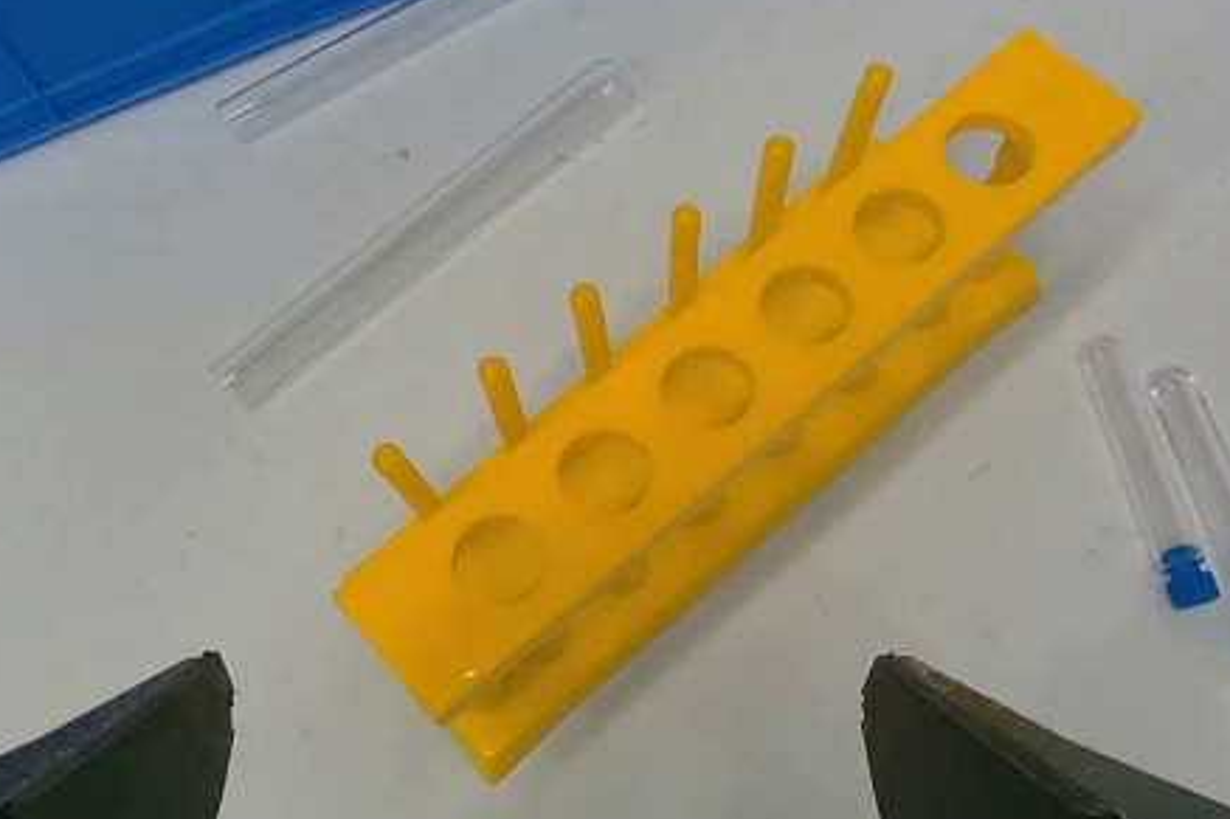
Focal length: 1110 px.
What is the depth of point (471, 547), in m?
0.26
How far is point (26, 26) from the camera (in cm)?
37.2
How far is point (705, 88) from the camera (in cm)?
39.5
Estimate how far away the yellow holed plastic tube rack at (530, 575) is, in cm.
27.8
